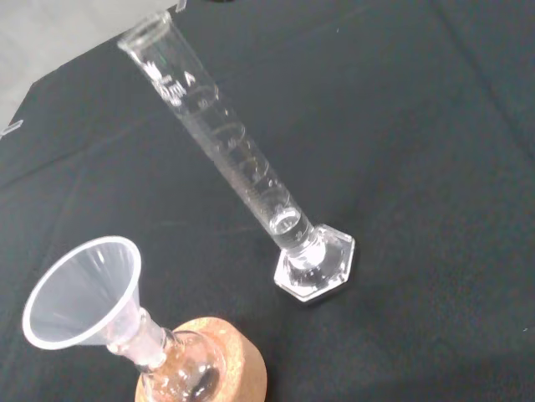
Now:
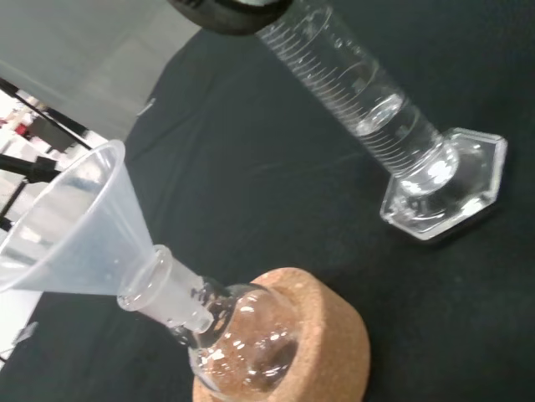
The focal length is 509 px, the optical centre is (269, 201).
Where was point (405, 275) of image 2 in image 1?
[290, 324]
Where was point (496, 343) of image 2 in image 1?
[347, 371]
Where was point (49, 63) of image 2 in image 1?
out of view
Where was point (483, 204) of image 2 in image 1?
[340, 282]
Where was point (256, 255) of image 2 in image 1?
[167, 299]
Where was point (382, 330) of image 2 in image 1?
[275, 362]
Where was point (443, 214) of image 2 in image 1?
[316, 285]
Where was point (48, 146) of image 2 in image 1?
out of view
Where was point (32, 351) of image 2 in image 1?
out of view
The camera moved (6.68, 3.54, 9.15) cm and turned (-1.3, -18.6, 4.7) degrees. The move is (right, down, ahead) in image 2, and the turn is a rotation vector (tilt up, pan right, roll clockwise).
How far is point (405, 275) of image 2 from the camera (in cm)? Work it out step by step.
Match in image 1: (290, 324)
Lens distortion: small
With the camera's turn undone = (290, 324) rotated by (1.3, 18.6, -4.7) degrees = (474, 311)
Shift in x = 474 - 405 = 69 px
Pixels from centre = 474 - 269 = 205 px
Depth = (focal length * move right - pixels from centre * move ahead) / shift = (509 * 6.68 - 205 * 9.15) / 69 = (3400.12 - 1875.75) / 69 = 1524.37 / 69 = 22.1 cm
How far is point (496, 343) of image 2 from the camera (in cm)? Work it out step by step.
Match in image 1: (347, 371)
Lens distortion: small
With the camera's turn undone = (347, 371) rotated by (1.3, 18.6, -4.7) degrees = (546, 362)
Shift in x = 546 - 496 = 50 px
Pixels from centre = 546 - 269 = 277 px
Depth = (focal length * move right - pixels from centre * move ahead) / shift = (509 * 6.68 - 277 * 9.15) / 50 = (3400.12 - 2534.55) / 50 = 865.57 / 50 = 17.3 cm
